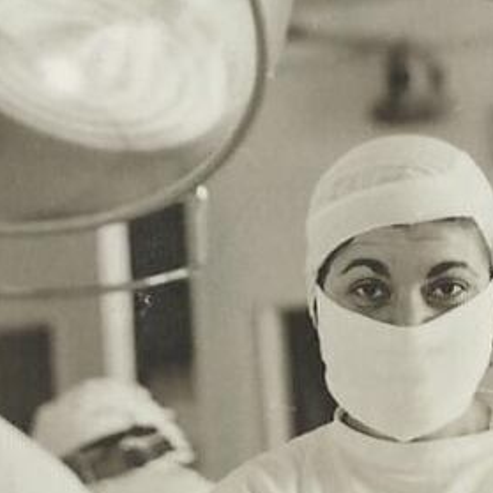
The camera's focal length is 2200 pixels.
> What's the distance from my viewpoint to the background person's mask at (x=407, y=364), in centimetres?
Measured from the camera, the background person's mask at (x=407, y=364) is 187.3 centimetres away.
